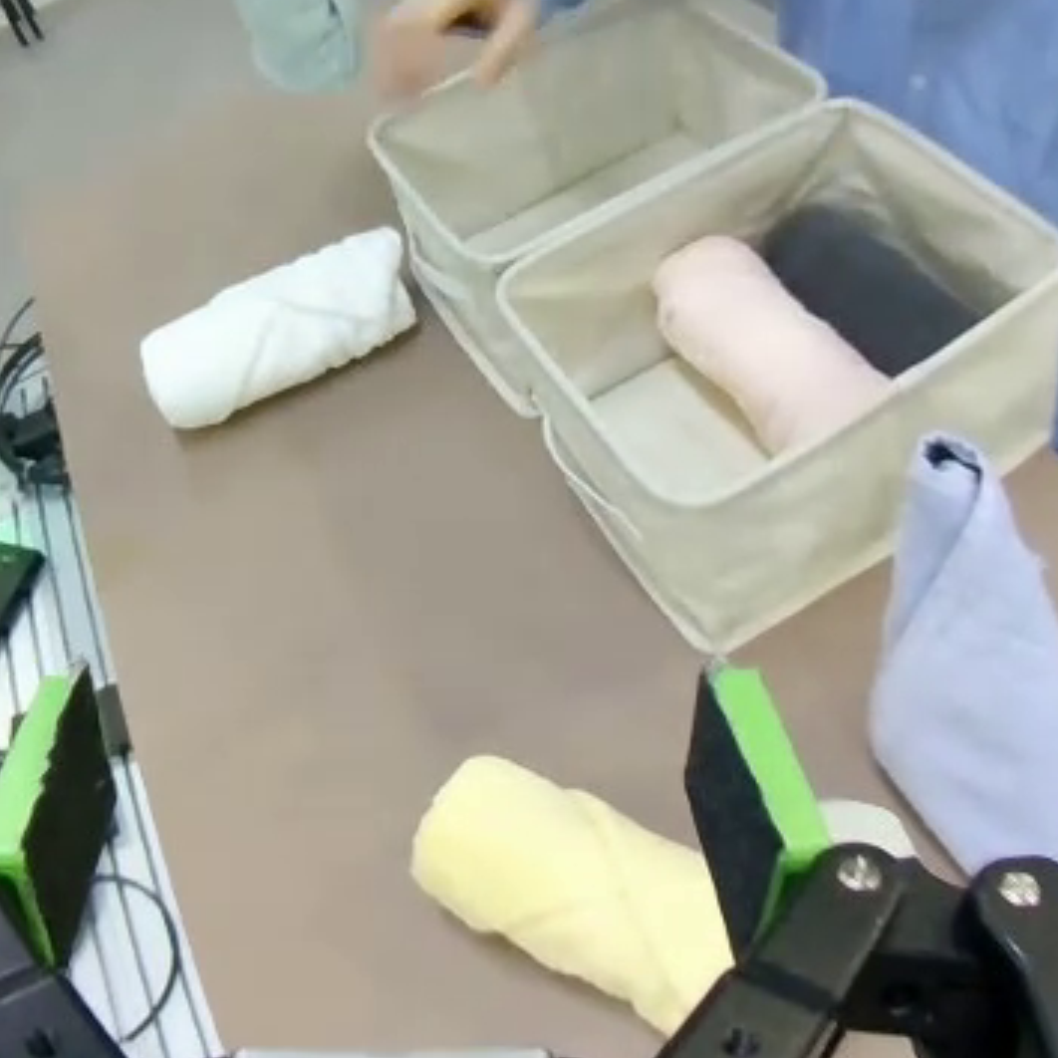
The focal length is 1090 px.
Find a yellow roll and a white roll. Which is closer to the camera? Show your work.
Yellow roll: pixel (536, 862), depth ≈ 46.3 cm
White roll: pixel (303, 318), depth ≈ 79.4 cm
Comparison: 46.3 < 79.4
Answer: yellow roll
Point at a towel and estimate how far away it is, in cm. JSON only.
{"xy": [987, 736], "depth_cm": 41.0}
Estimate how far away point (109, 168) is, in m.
1.177
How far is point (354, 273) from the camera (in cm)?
79.6
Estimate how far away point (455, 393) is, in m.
0.782
